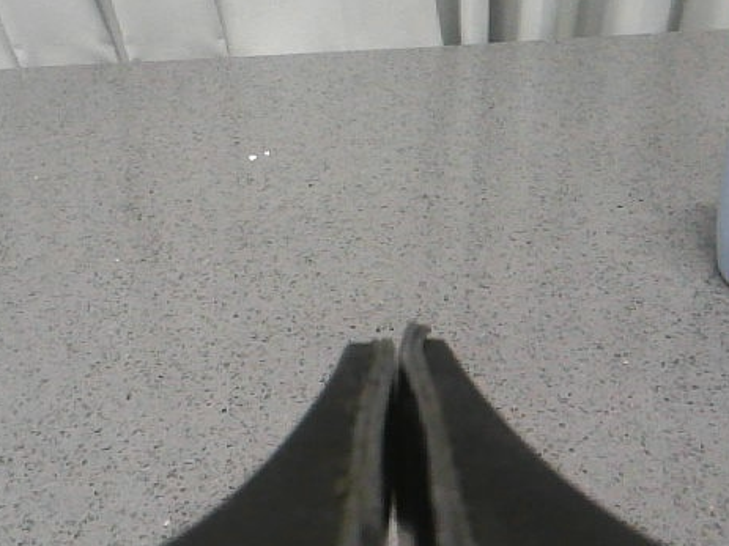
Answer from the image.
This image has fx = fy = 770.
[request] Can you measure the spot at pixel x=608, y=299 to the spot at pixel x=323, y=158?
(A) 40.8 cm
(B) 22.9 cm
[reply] (B)
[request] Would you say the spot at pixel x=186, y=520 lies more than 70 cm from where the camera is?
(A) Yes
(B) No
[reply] (B)
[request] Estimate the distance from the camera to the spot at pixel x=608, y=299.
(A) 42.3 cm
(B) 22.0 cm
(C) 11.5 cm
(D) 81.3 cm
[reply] (A)
